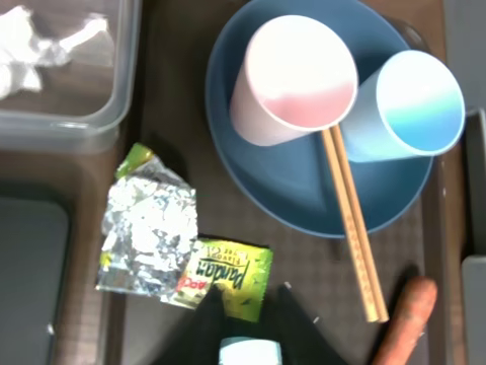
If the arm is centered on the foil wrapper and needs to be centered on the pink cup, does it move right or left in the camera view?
right

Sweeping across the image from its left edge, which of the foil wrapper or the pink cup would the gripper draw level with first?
the foil wrapper

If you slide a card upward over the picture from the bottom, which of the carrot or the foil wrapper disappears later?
the foil wrapper

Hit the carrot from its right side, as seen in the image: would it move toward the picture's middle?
yes

